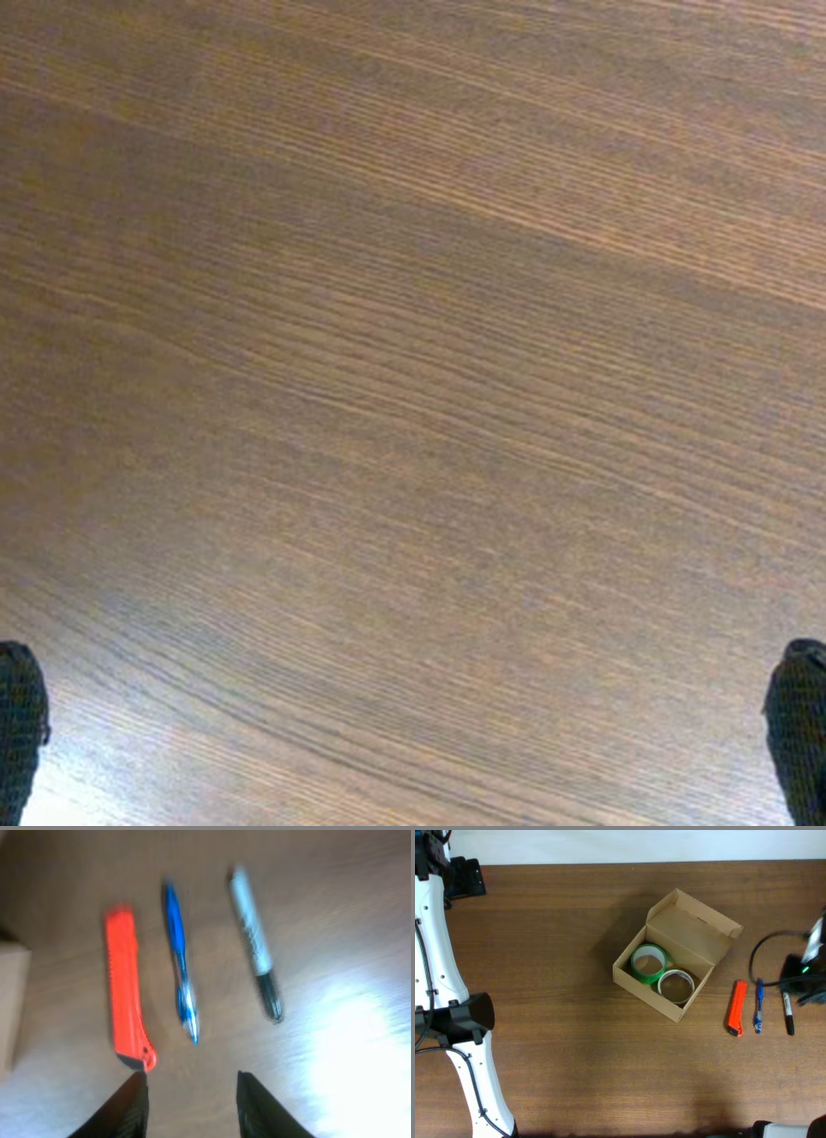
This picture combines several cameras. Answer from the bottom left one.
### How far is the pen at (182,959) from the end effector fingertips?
161 mm.

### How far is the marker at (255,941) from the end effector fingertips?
169 mm.

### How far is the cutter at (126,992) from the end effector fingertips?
166 mm.

